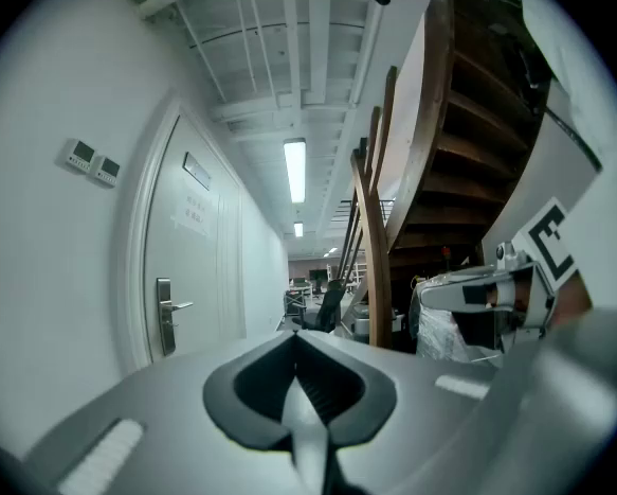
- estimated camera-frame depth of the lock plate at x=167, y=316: 48 centimetres
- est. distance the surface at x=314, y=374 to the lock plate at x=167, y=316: 73 centimetres
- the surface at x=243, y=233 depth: 150 centimetres
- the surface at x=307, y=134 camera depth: 146 centimetres
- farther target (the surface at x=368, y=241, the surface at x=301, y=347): The surface at x=368, y=241
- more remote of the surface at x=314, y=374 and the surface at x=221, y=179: The surface at x=221, y=179
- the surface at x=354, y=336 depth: 155 centimetres
